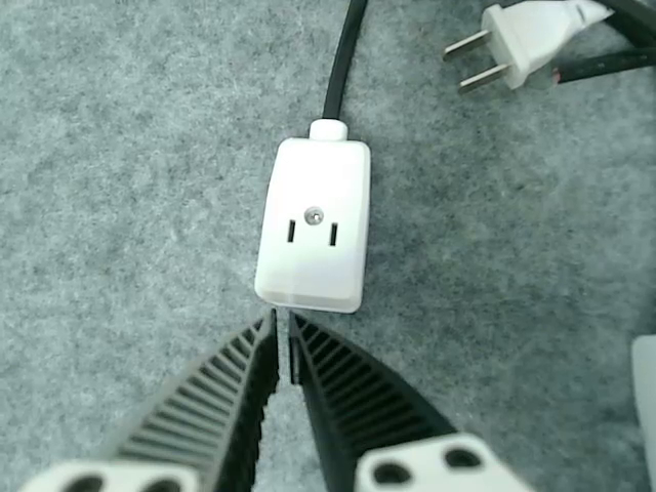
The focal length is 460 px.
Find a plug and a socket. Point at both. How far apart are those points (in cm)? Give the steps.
Plug: at (517, 36), depth ≈ 13.5 cm
Socket: at (312, 238), depth ≈ 12.9 cm
Offset in the image plane ≈ 8.4 cm
Depth offset = 13.5 - 12.9 = 0.6 cm
Total distance = √(offset in the image plane² + depth offset²) = √(8.4² + 0.6²) = 8.4 cm
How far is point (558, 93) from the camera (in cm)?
14.5
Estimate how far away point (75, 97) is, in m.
0.166
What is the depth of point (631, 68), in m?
0.134
